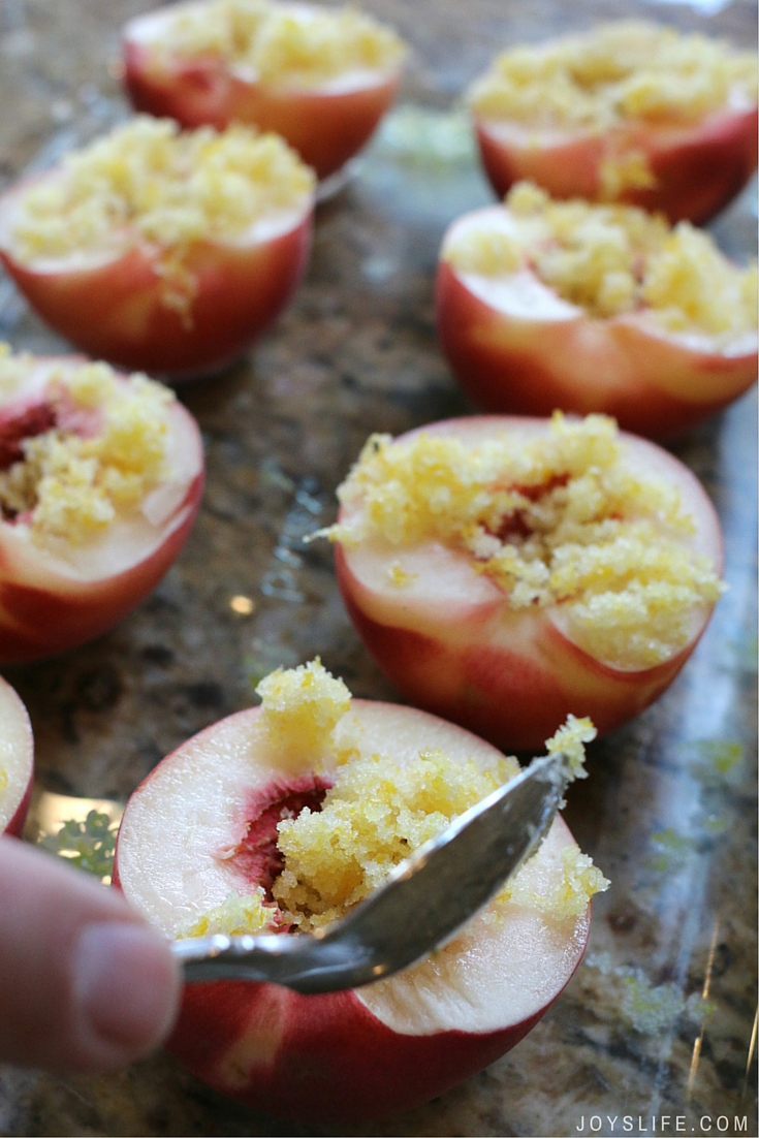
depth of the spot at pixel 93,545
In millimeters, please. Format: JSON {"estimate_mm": 291}
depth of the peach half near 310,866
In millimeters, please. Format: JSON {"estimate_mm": 240}
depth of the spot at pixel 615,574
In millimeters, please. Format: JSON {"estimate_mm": 276}
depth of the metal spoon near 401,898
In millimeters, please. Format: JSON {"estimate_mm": 218}
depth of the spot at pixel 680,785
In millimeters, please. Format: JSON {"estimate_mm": 299}
